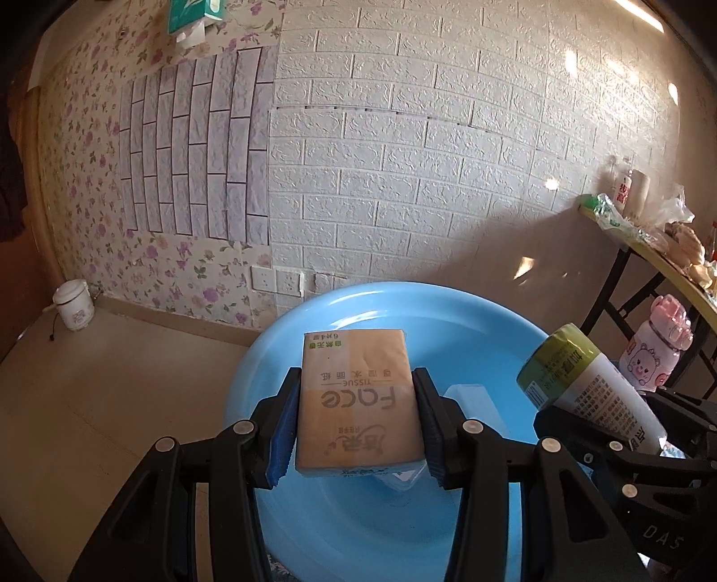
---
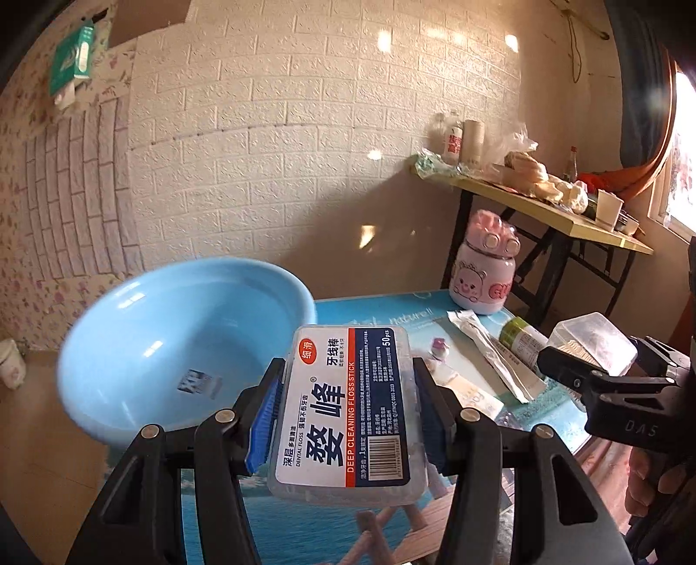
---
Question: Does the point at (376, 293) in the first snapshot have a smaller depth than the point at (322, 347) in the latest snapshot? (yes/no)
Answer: No.

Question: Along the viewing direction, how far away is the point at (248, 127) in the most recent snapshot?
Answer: 59.9 centimeters.

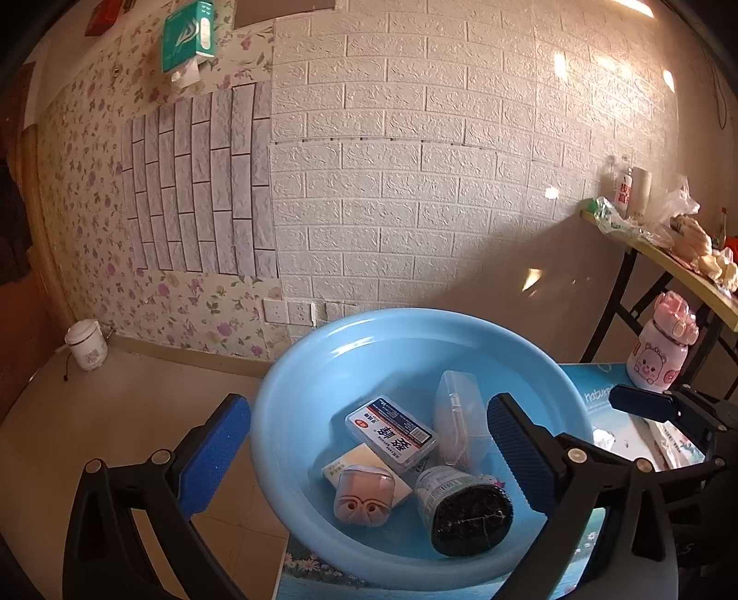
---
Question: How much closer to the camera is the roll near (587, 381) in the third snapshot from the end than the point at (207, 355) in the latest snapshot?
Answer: 96.0 centimeters.

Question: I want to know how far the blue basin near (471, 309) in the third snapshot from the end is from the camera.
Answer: 24.5 centimeters.

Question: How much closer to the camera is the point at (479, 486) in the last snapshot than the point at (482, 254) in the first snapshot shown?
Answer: 59.8 centimeters.

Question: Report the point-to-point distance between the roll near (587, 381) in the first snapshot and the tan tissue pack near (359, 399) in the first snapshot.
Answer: 10.4 centimeters.

